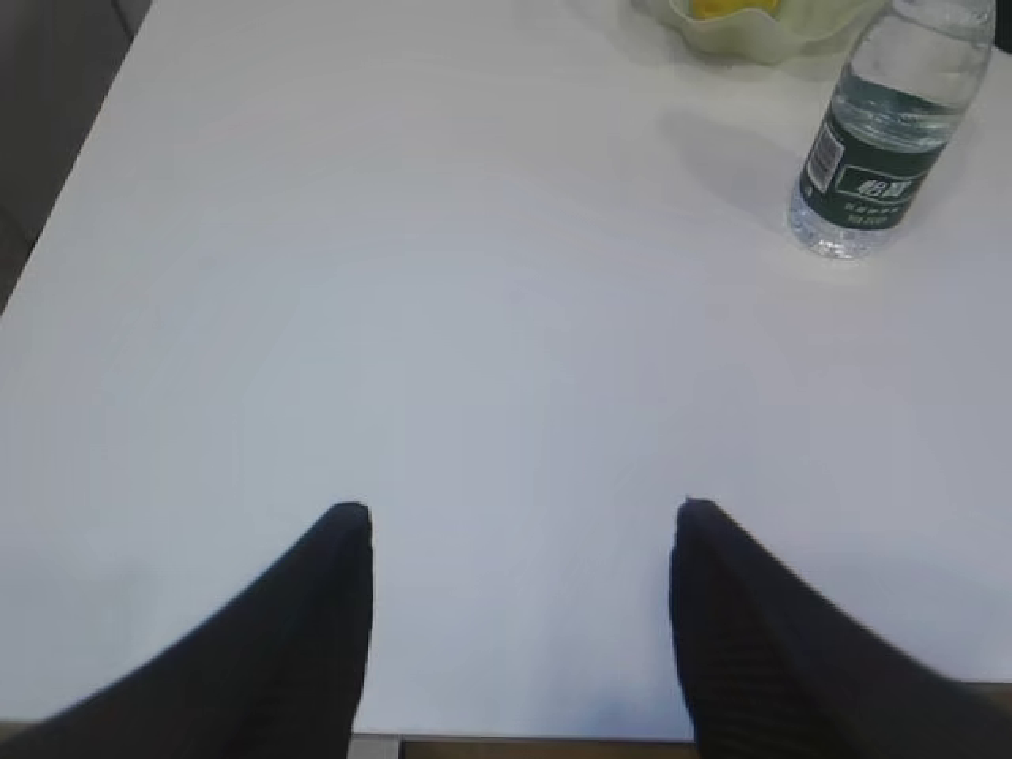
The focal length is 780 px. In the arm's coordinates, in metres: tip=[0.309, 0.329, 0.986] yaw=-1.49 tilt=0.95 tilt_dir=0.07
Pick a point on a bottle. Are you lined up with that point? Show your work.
Bottle: at (914, 67)
Spot straight below the gripper: (499, 745)
Gap right in the picture ≈ 0.175 m
Gap up in the picture ≈ 0.257 m
Picture right, in the arm's axes = (cos(yaw), sin(yaw)) = (cos(-1.49), sin(-1.49)) = (0.081, -0.997)
Picture up, in the arm's axes = (-sin(yaw), cos(yaw)) = (0.997, 0.081)
Move = gap right × picture right + gap up × picture up = 0.175 × (0.081, -0.997) + 0.257 × (0.997, 0.081) = (0.270, -0.154) m
Target = tip + move = (0.309, 0.329) + (0.270, -0.154) = (0.579, 0.175) m
Distance to move = √(0.270² + (-0.154)²) = 0.311 m
Lined up (within 0.02 m)? 0.311 ≥ 0.02, so no
